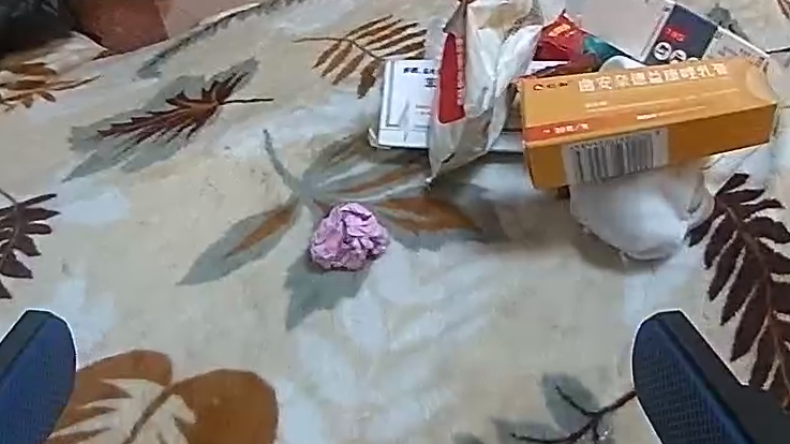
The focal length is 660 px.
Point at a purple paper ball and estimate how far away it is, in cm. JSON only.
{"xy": [351, 238], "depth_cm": 28.7}
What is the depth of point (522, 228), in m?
0.30
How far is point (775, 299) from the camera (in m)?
0.22
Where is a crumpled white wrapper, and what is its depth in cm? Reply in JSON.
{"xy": [485, 77], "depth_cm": 31.3}
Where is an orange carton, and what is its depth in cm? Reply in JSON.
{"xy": [645, 120], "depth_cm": 23.7}
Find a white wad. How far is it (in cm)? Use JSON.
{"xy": [635, 217], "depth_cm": 25.0}
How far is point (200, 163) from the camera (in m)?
0.39
